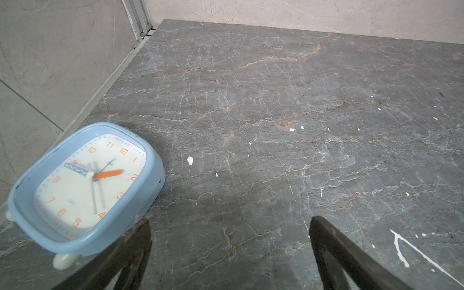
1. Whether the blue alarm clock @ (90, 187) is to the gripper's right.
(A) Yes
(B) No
B
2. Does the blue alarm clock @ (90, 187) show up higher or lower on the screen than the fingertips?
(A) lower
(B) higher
B
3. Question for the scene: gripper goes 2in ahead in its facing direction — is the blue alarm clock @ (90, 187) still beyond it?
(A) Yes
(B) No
B
